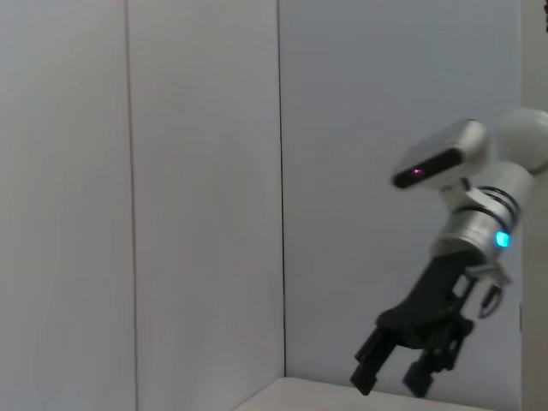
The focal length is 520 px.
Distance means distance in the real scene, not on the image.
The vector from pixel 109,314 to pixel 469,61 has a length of 65.9 cm.
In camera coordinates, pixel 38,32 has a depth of 49.8 cm.
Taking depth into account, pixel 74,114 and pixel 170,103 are 16.2 cm apart.
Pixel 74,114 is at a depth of 53.3 cm.
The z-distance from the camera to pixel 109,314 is 56.8 cm.
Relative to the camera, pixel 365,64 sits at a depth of 89.5 cm.
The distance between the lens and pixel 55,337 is 50.5 cm.
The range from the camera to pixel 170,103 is 67.4 cm.
